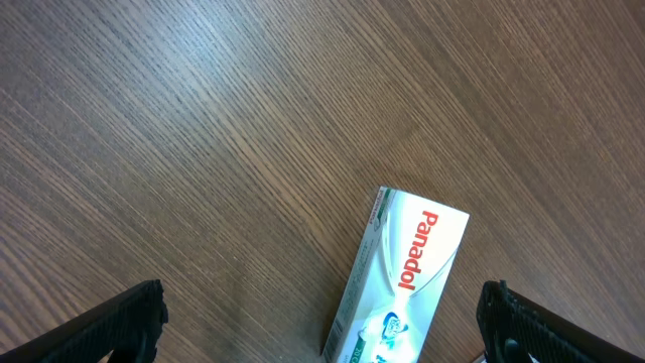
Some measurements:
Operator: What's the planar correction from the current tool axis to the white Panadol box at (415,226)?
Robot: right: 5.4 cm; down: 3.4 cm
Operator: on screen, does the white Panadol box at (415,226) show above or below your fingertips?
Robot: above
